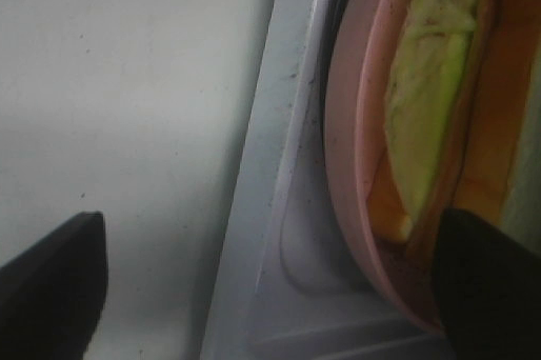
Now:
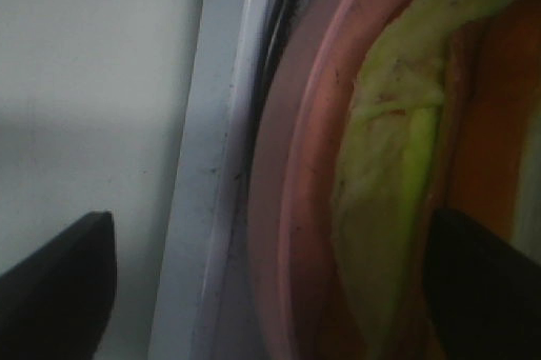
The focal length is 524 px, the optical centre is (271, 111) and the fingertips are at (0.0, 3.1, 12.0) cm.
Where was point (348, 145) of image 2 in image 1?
[401, 56]
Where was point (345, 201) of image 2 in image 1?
[396, 99]
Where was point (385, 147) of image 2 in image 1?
[428, 61]
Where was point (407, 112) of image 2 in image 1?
[446, 35]
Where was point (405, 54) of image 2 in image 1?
out of view
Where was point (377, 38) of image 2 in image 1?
out of view
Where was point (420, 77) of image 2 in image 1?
[458, 8]
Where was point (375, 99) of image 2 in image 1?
[423, 22]
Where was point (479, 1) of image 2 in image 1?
out of view
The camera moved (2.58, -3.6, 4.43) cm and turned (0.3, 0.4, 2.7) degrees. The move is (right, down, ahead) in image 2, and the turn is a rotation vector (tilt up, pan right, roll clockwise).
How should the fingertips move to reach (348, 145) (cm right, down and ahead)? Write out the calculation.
Match in image 1: (401, 56)
Lens distortion: small
Corrected for the turn = (401, 56) rotated by (-0.3, -0.4, -2.7) degrees = (394, 53)
Parallax in y = 53 - 145 = -92 px
Pixels from centre = 53 - 111 = -58 px
Depth = (focal length * move down - pixels from centre * move ahead) / parallax = (524 * (-3.6) - (-58) * 4.43) / (-92) = (-1886.4 - (-256.94)) / (-92) = -1629.46 / (-92) = 17.7 cm
Right of the camera = (x - centre x) * depth / focal length = (348 - 271) * 17.7 / 524 = 2.6 cm
Down from the camera = (y - centre y) * depth / focal length = (145 - 111) * 17.7 / 524 = 1.1 cm
Offset = (right, down, depth) - fingertips = (2.6, 1.1, 17.7) - (0.0, 3.1, 12.0) = (2.6, -2.0, 5.7) cm
If I closed now, would that point be between the fingertips? no
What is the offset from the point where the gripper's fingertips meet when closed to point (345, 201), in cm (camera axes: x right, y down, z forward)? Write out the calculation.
Match in image 1: (396, 99)
Lens distortion: small
Corrected for the turn = (396, 99) rotated by (-0.3, -0.4, -2.7) degrees = (391, 96)
Parallax in y = 96 - 201 = -105 px
Pixels from centre = 96 - 111 = -15 px
Depth = (focal length * move down - pixels from centre * move ahead) / parallax = (524 * (-3.6) - (-15) * 4.43) / (-105) = (-1886.4 - (-66.45)) / (-105) = -1819.95 / (-105) = 17.3 cm
Right of the camera = (x - centre x) * depth / focal length = (345 - 271) * 17.3 / 524 = 2.4 cm
Down from the camera = (y - centre y) * depth / focal length = (201 - 111) * 17.3 / 524 = 3.0 cm
Offset = (right, down, depth) - fingertips = (2.4, 3.0, 17.3) - (0.0, 3.1, 12.0) = (2.4, -0.1, 5.3) cm
If I closed now, would that point be between the fingertips? no
